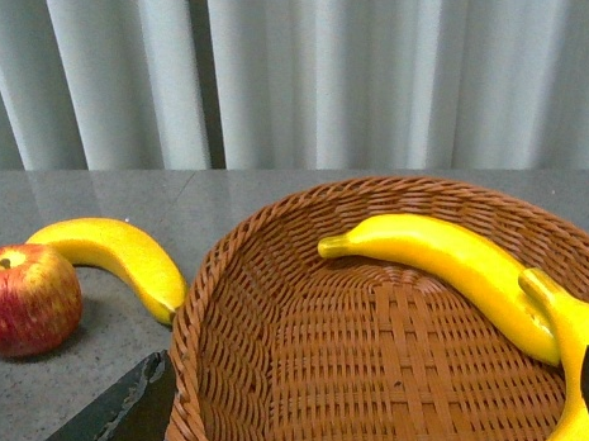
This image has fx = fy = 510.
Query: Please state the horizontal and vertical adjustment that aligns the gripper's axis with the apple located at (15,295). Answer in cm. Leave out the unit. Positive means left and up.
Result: (+19.6, -10.9)
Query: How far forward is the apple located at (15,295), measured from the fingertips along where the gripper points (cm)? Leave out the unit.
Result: 17.4
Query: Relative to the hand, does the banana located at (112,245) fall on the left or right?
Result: left
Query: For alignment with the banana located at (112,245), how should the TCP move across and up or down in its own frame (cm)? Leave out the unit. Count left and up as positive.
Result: (+17.4, -12.6)
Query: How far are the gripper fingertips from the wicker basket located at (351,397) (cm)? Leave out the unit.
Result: 19.3
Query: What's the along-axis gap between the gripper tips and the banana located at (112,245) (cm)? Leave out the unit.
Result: 26.7
